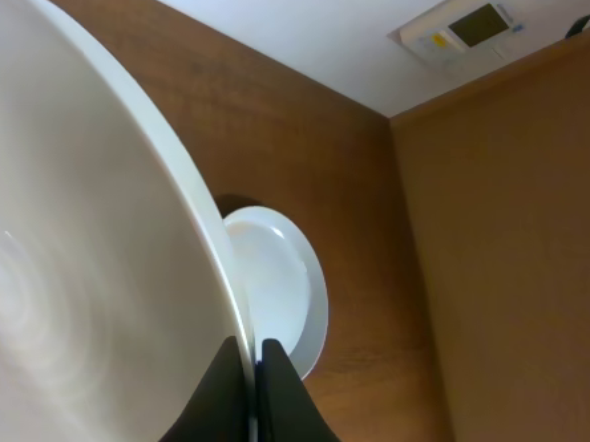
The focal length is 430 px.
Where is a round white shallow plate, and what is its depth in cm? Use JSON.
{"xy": [278, 267], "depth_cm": 49.0}
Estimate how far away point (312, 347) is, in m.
0.474
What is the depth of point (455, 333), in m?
0.701
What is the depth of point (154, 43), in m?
0.462
